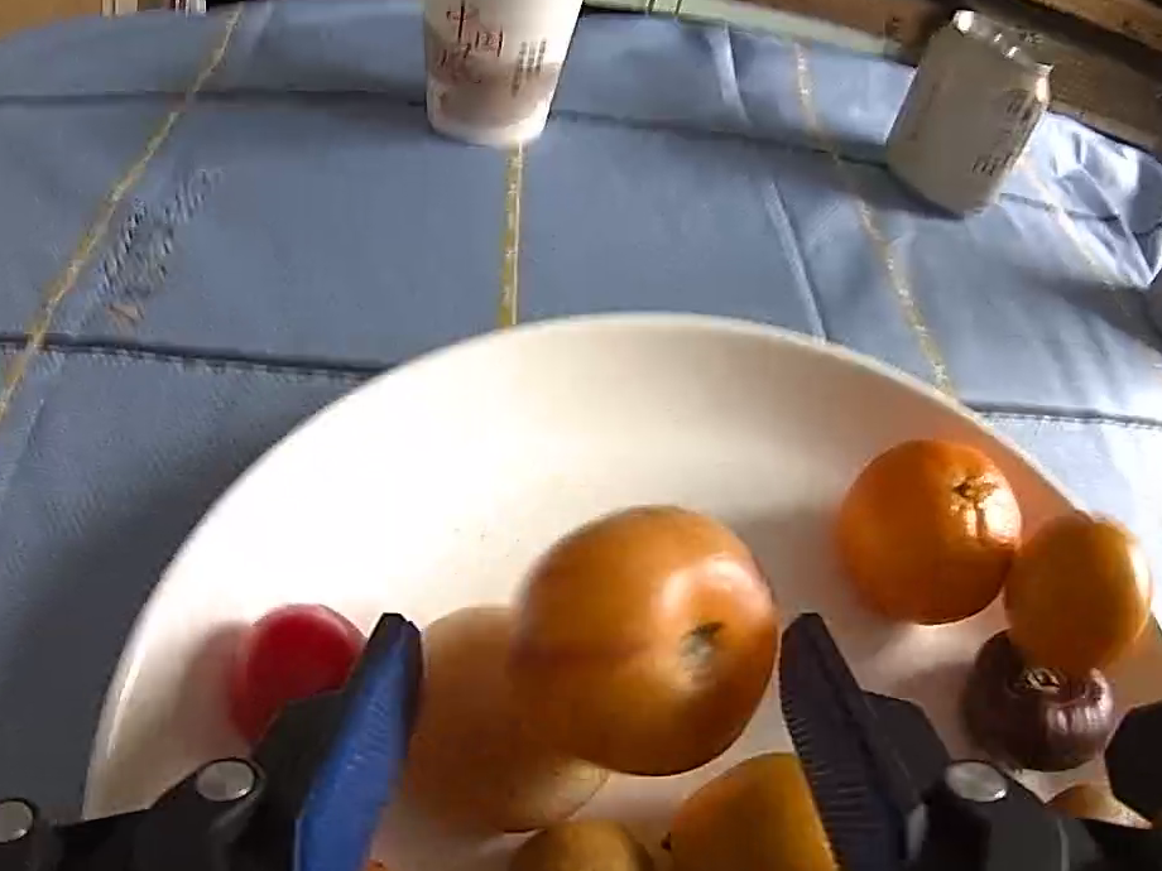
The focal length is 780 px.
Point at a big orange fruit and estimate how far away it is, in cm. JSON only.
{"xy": [643, 638], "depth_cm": 10.5}
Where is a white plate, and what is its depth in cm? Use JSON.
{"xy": [409, 492], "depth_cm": 17.1}
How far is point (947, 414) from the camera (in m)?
0.202
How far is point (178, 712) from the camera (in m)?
0.122
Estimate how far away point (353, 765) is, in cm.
8.4
